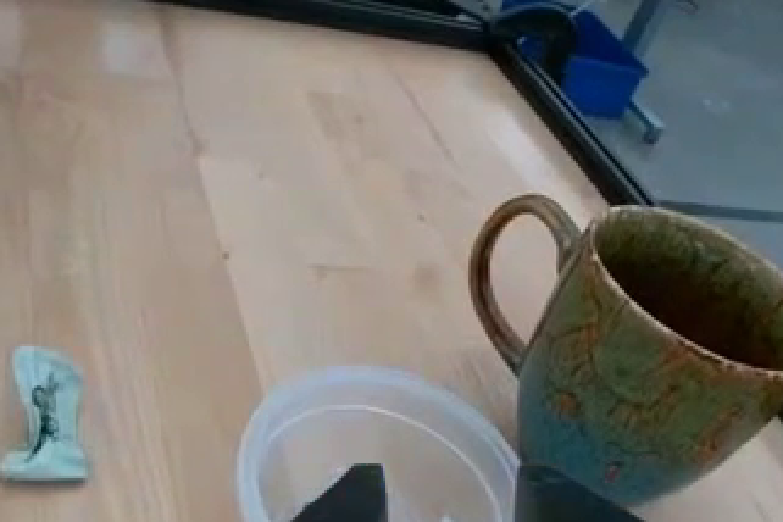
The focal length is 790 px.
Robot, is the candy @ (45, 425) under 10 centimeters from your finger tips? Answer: No
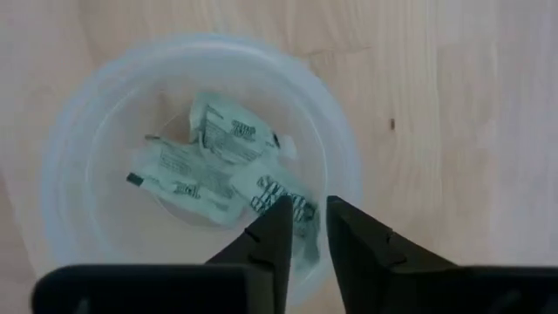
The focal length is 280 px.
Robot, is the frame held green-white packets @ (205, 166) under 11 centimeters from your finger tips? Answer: Yes
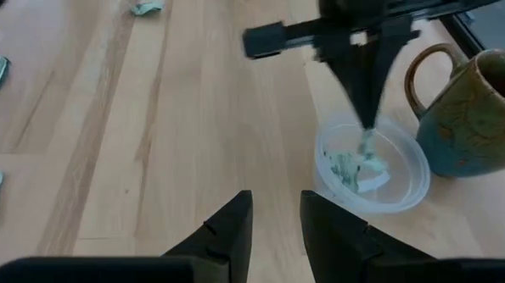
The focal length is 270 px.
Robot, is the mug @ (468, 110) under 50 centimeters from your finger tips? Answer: Yes
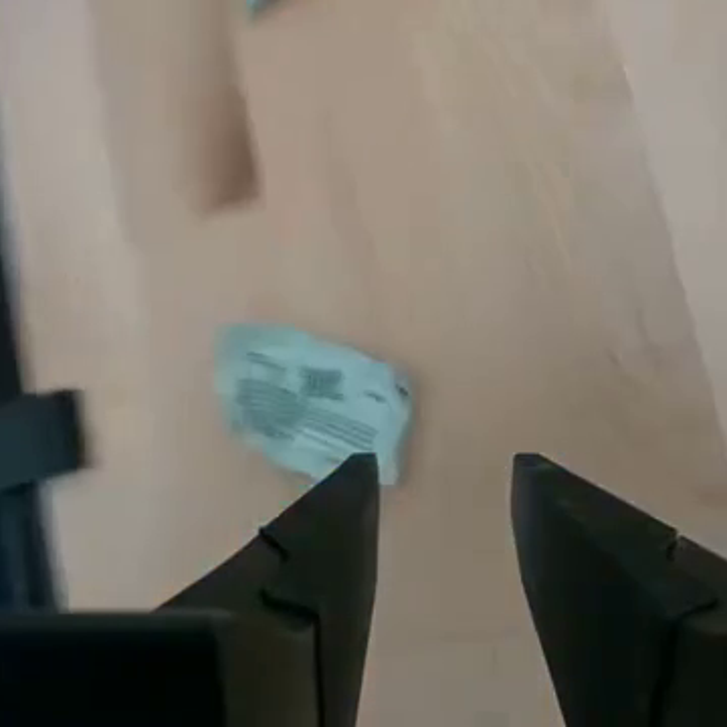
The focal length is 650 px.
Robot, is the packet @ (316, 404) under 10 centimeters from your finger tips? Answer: Yes
